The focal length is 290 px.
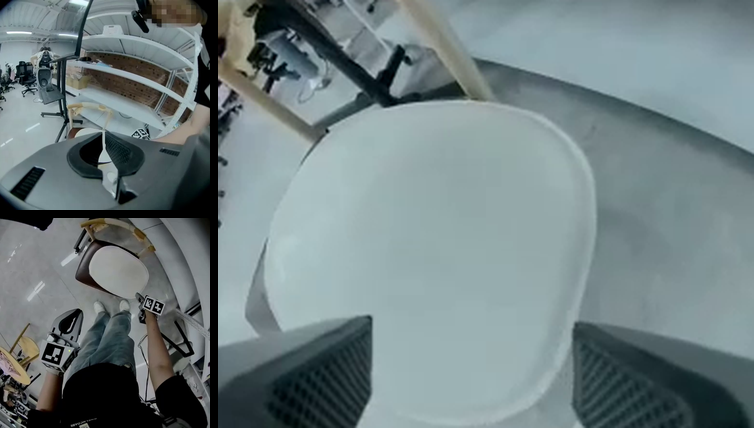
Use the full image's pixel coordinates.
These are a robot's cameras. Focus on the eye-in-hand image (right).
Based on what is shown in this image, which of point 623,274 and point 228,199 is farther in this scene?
point 228,199

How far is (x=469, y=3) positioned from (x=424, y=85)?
1.240 feet

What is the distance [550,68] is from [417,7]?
18.83 inches

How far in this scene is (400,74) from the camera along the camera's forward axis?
1.232 meters

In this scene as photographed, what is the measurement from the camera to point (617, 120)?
2.208 feet

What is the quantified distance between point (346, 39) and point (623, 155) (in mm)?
2173

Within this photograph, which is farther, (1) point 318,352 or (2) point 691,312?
(2) point 691,312

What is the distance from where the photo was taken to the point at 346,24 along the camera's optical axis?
2.076 metres

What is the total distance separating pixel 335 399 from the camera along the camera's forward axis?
7.1 cm

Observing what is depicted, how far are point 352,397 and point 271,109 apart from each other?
1.619 ft

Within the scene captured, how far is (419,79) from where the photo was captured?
114.7 cm

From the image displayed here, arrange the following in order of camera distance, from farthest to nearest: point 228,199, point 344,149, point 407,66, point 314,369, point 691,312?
point 228,199 → point 407,66 → point 691,312 → point 344,149 → point 314,369

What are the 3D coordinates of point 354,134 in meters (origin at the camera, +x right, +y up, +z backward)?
(-0.165, 0.098, -0.333)

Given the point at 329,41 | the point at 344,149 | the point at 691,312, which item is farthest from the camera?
the point at 329,41

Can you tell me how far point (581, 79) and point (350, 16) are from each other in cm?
260.5

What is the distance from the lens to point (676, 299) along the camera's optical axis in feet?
1.633

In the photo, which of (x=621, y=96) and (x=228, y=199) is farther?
(x=228, y=199)

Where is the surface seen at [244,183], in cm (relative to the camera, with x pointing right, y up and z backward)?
(-178.9, 18.9, -176.0)

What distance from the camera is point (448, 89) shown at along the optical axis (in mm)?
845

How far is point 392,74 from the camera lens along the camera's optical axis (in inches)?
43.45

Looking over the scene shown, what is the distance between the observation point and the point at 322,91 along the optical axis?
1.632 metres

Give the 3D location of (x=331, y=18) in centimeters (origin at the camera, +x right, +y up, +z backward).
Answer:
(-164.1, 205.1, -243.8)

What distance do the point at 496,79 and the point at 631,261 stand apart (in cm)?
68.7
